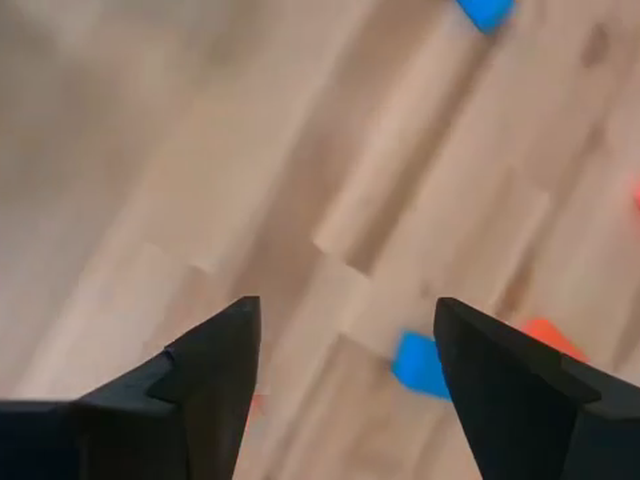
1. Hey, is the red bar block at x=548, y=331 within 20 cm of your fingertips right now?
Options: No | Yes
No
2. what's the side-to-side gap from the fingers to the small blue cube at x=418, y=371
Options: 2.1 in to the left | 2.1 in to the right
2.1 in to the right
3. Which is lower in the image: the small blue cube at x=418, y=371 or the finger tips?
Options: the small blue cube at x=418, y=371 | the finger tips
the small blue cube at x=418, y=371
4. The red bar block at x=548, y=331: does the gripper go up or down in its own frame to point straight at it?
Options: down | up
down
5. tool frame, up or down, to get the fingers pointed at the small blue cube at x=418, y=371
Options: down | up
down
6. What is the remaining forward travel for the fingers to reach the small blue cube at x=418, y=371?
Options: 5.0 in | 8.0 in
5.0 in
